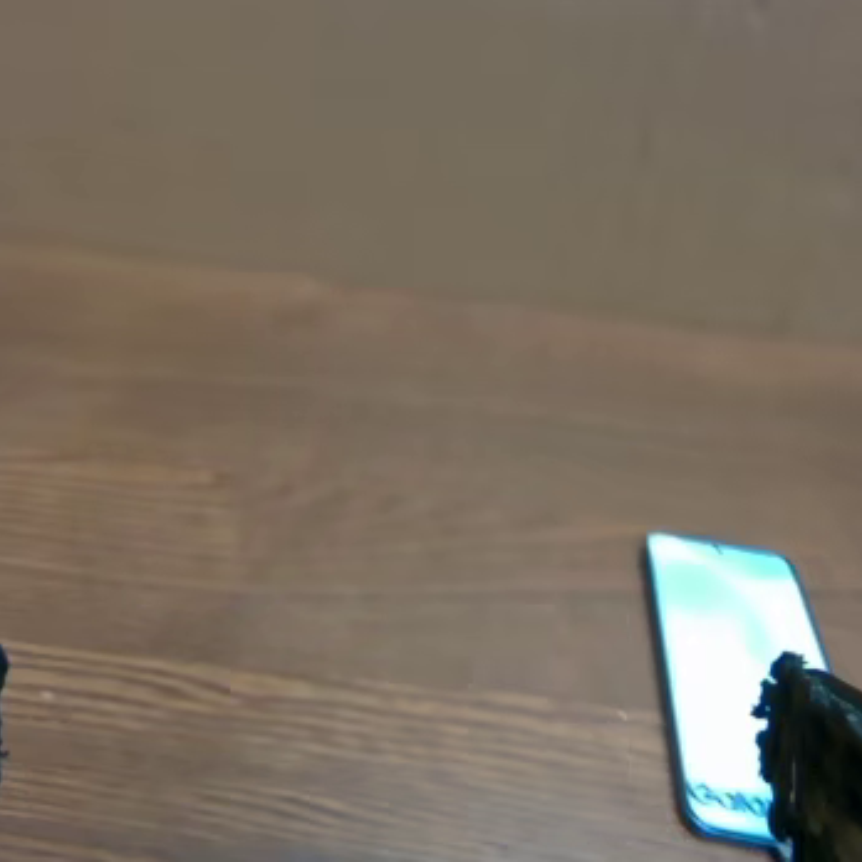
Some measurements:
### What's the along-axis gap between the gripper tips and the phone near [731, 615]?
9 in.

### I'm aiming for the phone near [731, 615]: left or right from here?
Right.

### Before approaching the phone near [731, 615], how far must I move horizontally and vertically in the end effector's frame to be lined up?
Right 6 in, down 7 in.

